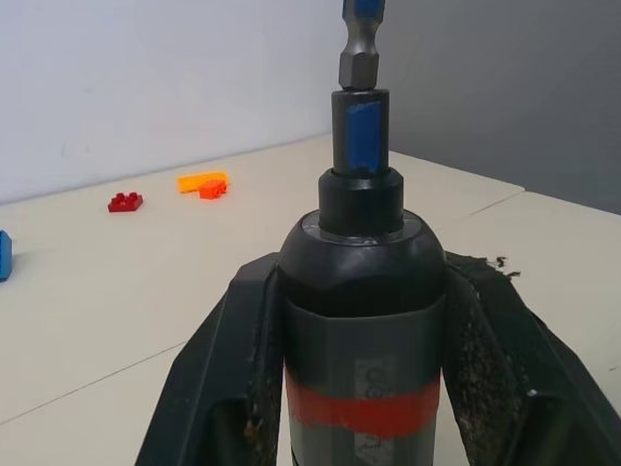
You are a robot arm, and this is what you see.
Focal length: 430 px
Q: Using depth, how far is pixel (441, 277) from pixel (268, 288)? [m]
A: approximately 0.03 m
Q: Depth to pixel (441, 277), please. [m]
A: approximately 0.08 m
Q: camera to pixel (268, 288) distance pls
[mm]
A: approximately 78 mm
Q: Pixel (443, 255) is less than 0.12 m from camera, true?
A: yep
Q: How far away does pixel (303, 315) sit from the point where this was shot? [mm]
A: approximately 77 mm
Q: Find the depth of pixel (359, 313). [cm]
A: approximately 7 cm
